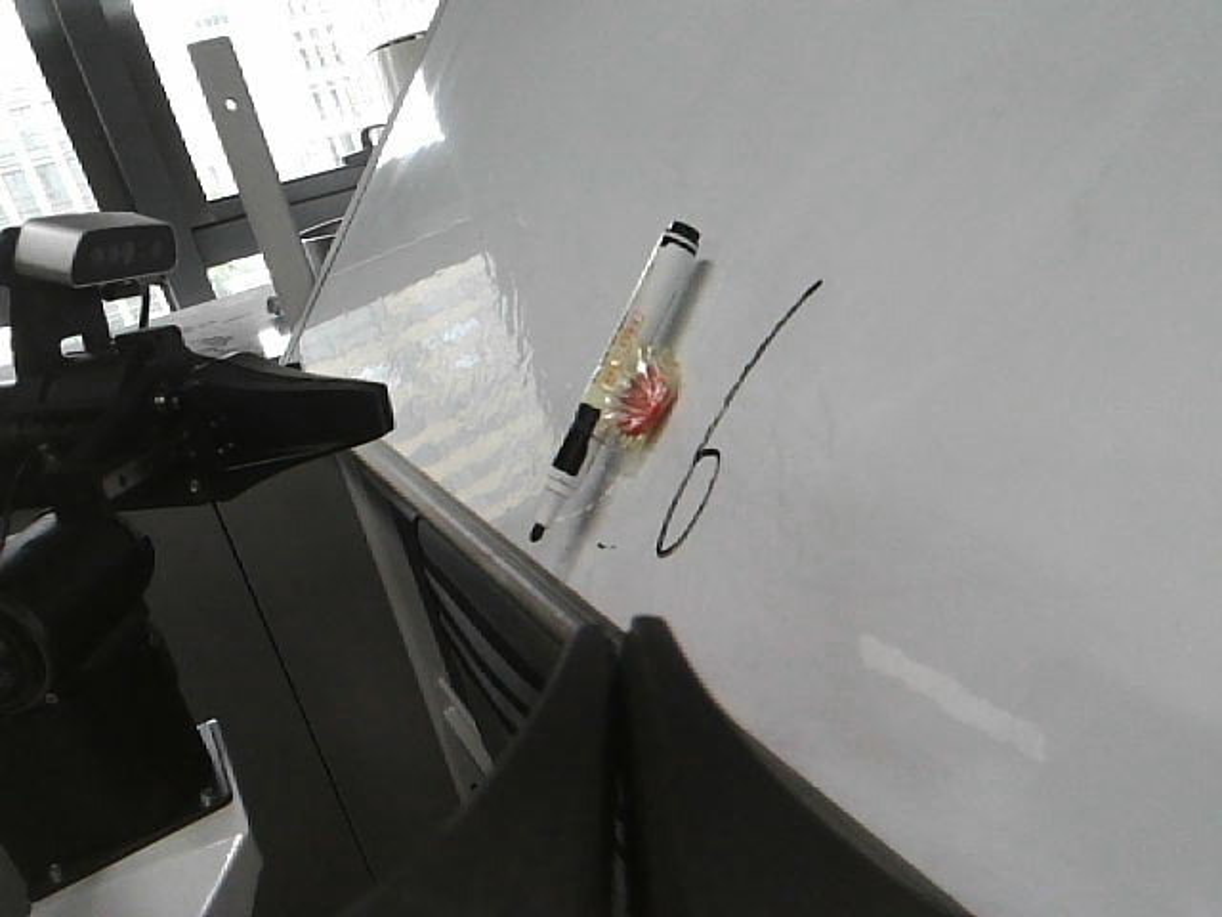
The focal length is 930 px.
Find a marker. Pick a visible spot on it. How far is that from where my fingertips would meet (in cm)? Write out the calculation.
Where the fingertips would meet: at (623, 692), depth ≈ 11.7 cm
Marker: at (673, 262), depth ≈ 36.8 cm
Forward = object depth - fingertip depth = 36.8 - 11.7 = 25.1 cm
Right of the fingertips ≈ 2.1 cm
Down from the fingertips ≈ -10.1 cm
Total distance = √(forward² + right² + down²) = √(25.1² + 2.1² + (-10.1)²) = 27.1 cm
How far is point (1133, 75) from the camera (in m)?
0.25
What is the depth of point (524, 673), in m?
0.44
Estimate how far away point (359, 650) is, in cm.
117.1
